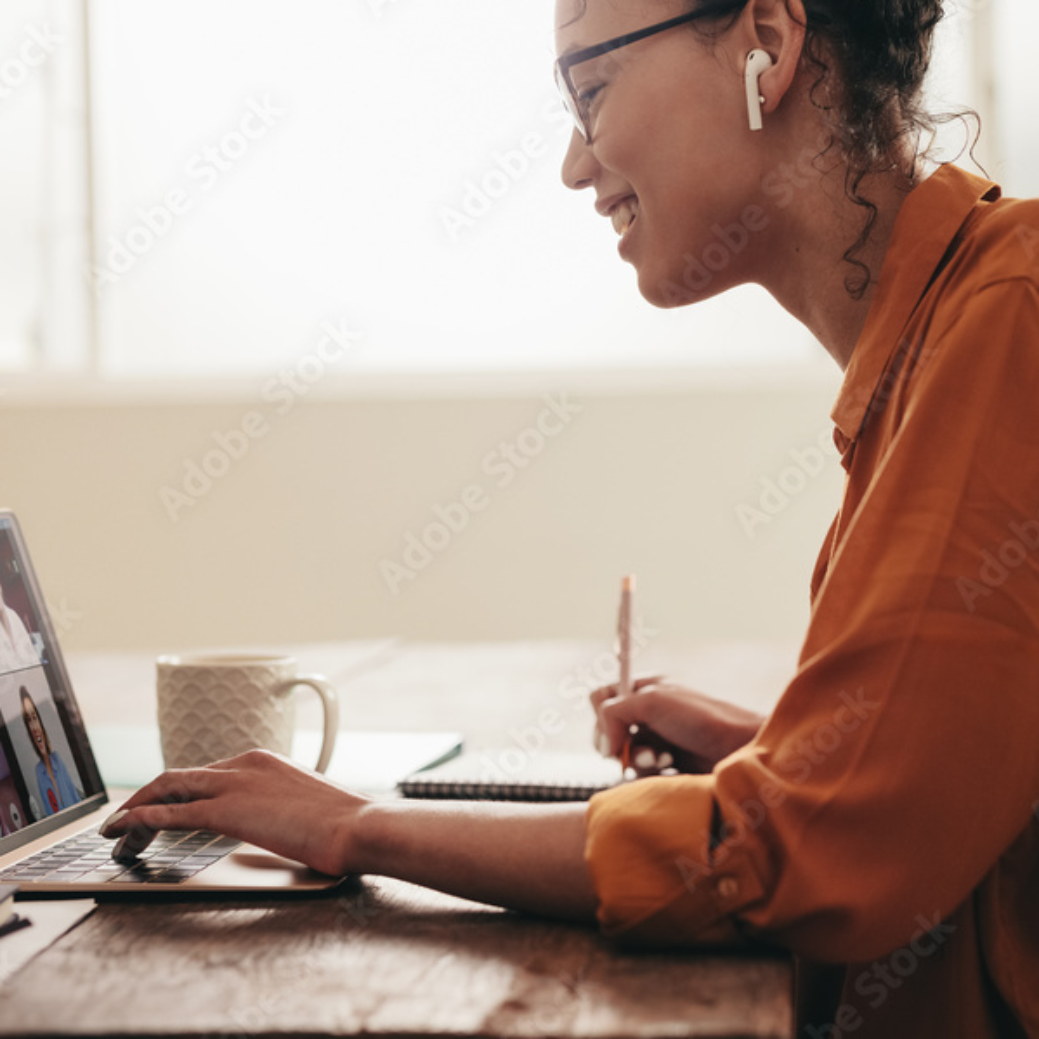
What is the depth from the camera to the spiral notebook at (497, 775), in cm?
110.2
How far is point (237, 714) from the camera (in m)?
1.06
